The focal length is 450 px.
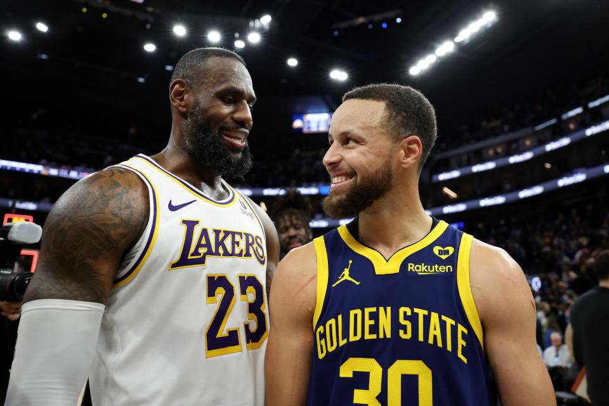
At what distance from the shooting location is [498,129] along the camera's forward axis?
930 inches

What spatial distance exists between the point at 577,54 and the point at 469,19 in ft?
20.1

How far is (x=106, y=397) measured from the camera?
1.68m

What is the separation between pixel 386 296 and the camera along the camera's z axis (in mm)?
1578

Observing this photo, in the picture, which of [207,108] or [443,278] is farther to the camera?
[207,108]

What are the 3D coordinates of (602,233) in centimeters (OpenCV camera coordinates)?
(979, 99, 1480)

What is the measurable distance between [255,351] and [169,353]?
38 cm

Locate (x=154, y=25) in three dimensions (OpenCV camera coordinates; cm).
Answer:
(-608, -719, 1825)

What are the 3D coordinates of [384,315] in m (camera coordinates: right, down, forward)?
(0.28, 0.39, 1.54)

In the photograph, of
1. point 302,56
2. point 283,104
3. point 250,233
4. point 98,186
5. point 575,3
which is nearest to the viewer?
point 98,186

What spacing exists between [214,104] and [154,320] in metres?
1.02

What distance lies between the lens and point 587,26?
1847 centimetres

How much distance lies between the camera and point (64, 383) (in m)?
1.50

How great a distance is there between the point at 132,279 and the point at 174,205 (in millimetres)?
334

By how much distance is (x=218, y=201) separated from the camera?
2.10 metres

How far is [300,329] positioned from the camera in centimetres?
166

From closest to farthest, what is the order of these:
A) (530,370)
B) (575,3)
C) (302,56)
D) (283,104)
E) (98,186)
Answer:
(530,370)
(98,186)
(575,3)
(302,56)
(283,104)

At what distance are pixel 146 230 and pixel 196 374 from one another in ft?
1.90

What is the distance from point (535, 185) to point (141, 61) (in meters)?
19.3

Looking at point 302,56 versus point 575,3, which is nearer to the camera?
point 575,3

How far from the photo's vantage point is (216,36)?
59.9 ft

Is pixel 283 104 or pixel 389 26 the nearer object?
pixel 389 26

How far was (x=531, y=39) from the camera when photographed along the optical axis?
1952 cm
